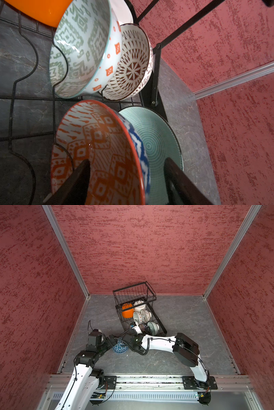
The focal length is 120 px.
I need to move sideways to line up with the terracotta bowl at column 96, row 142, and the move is 1.4 inches left.
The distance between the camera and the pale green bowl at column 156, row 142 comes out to 6.0 inches.
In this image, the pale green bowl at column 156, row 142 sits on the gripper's right.
